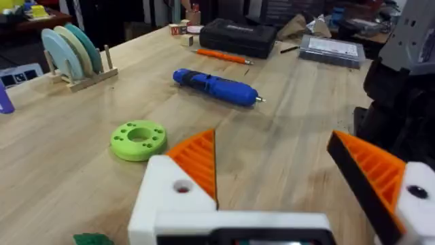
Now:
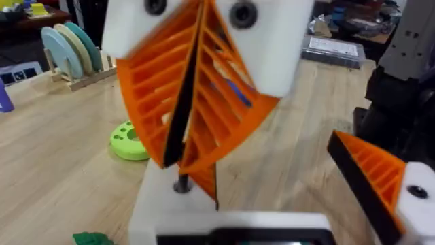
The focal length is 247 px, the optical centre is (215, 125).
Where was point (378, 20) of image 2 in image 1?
[378, 20]
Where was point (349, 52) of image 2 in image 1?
[349, 52]
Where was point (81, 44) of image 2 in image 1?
[81, 46]
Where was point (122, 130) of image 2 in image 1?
[122, 131]
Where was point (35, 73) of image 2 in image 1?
[36, 75]
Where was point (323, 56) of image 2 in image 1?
[322, 56]
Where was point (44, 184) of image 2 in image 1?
[44, 186]
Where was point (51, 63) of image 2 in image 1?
[51, 65]
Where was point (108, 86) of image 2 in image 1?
[108, 87]
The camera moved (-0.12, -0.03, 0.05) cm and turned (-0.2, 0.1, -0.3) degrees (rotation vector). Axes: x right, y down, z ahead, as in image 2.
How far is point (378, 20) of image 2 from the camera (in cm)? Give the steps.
Match in image 1: (378, 20)
Lens distortion: small
Without the rotation = (378, 20) rotated by (0.2, -0.1, 0.3) degrees = (378, 20)
Disparity in x = 378 - 378 = 0 px, too small to triangulate
Depth: about 160.6 cm
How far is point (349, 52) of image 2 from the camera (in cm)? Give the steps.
Match in image 1: (349, 52)
Lens distortion: small
Without the rotation = (349, 52) rotated by (0.2, -0.1, 0.3) degrees = (349, 52)
Disparity in x = 349 - 349 = 0 px, too small to triangulate
Depth: about 80.0 cm
